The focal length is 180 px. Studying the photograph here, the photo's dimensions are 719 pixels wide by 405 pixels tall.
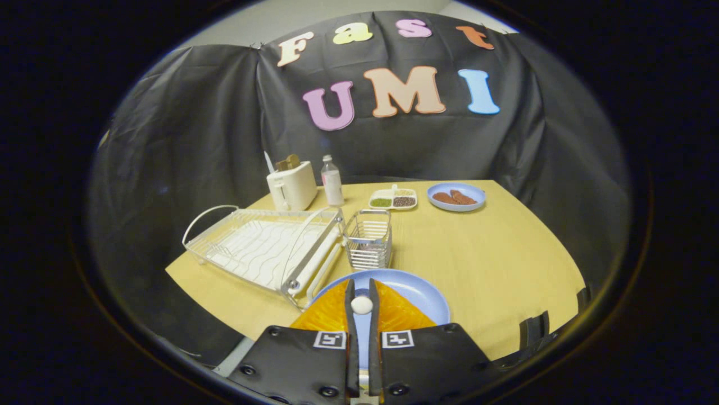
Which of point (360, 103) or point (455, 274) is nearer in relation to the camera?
point (455, 274)

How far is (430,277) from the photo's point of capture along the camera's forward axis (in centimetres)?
32.8

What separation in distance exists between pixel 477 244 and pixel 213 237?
0.921m

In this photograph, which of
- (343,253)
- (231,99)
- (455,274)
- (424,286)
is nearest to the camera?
(424,286)

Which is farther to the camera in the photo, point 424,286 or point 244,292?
point 244,292

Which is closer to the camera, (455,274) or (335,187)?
(455,274)

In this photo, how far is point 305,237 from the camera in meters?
0.502

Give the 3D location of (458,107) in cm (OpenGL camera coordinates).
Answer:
(45.8, 56.2, -66.1)

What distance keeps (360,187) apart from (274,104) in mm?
853

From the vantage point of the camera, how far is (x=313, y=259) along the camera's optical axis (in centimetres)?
40.3

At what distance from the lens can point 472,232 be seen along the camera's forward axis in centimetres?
42.5

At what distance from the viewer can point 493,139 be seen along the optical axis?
2.180ft

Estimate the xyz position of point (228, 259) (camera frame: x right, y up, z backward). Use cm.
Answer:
(-40.9, -17.2, -43.6)

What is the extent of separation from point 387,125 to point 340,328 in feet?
3.038

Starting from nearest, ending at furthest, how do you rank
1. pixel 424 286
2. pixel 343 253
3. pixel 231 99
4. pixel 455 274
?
pixel 424 286, pixel 455 274, pixel 343 253, pixel 231 99

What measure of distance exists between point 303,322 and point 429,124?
0.930 meters

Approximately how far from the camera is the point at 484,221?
0.454 m

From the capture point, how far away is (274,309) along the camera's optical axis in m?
0.289

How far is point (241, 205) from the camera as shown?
97.1 centimetres

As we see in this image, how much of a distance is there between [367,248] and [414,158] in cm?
68.3

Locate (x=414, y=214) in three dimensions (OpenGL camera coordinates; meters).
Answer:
(0.162, -0.016, -0.555)

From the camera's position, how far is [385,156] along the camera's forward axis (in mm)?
893

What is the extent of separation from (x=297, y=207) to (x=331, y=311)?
601mm
